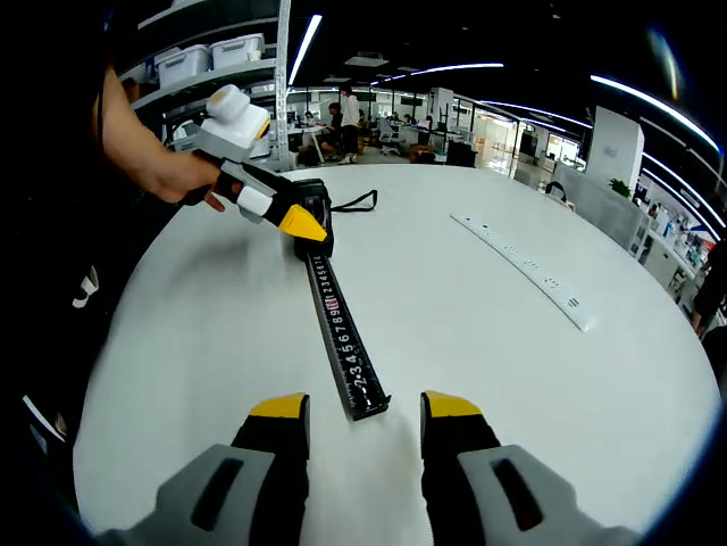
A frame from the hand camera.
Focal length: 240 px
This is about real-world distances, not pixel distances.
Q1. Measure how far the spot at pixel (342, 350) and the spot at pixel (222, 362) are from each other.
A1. Around 10.2 centimeters, point to point.

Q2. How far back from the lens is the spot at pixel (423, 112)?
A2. Around 485.1 centimeters.

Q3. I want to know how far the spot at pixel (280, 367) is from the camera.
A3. Around 16.5 centimeters.

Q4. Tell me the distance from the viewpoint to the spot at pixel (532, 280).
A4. It's 26.1 centimeters away.

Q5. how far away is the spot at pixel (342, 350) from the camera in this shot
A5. The depth is 16.9 centimeters.

